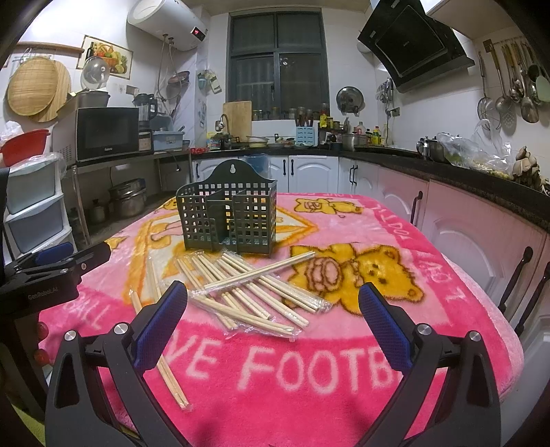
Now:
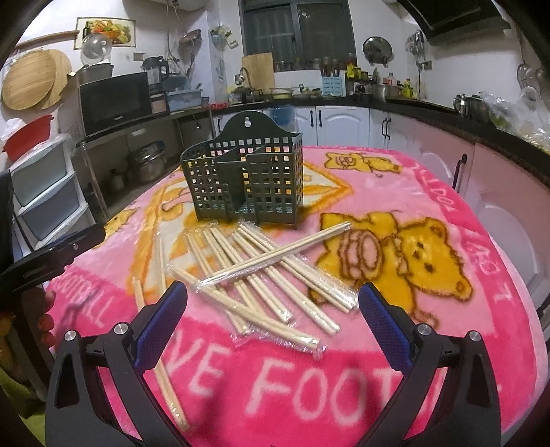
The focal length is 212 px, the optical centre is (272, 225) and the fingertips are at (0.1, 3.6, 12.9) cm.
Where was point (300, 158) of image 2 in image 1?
[274, 201]
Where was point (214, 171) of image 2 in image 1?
[203, 208]
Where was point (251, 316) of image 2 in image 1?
[238, 315]
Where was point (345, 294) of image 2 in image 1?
[313, 300]
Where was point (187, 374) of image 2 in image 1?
[184, 362]
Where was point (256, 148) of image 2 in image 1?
[239, 191]
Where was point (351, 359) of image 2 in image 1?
[320, 344]
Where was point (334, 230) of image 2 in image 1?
[302, 256]
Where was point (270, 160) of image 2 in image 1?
[250, 200]
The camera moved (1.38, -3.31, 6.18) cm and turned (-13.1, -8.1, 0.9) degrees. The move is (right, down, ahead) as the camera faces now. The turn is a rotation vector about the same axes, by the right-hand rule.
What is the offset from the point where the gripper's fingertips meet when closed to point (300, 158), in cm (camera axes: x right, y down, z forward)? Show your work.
Match in image 1: (274, 201)
Lens distortion: too large to triangulate
Depth by eye: about 28.7 cm
Right of the camera: about 3.9 cm
Down from the camera: about -9.6 cm
Offset = (right, down, depth) - fingertips = (3.9, -9.6, 28.7) - (0.1, 3.6, 12.9) = (3.8, -13.2, 15.8) cm
Between the fingers? no
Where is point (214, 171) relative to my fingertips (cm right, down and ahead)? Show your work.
Match in image 1: (203, 208)
Lens distortion: small
With the camera's turn undone = (203, 208) rotated by (13.1, 8.1, -0.9) degrees = (232, 160)
Disparity in x = 232 - 214 = 18 px
Pixels from centre = 232 - 272 = -40 px
Depth = (focal length * move right - pixels from centre * move ahead) / disparity = (212 * 1.38 - (-40) * 6.18) / 18 = (292.56 - (-247.2)) / 18 = 539.76 / 18 = 30.0 cm
Right of the camera: about -8.7 cm
Down from the camera: about -8.1 cm
Offset = (right, down, depth) - fingertips = (-8.7, -8.1, 30.0) - (0.1, 3.6, 12.9) = (-8.8, -11.7, 17.1) cm
Between the fingers? no
